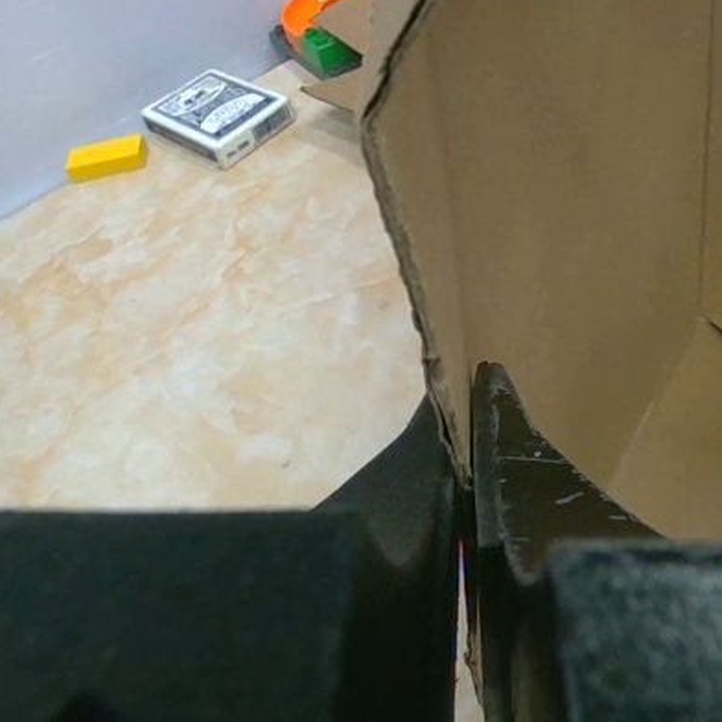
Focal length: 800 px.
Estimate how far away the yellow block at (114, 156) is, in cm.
54.0
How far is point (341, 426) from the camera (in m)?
0.369
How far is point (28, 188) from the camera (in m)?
0.554
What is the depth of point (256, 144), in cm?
54.2
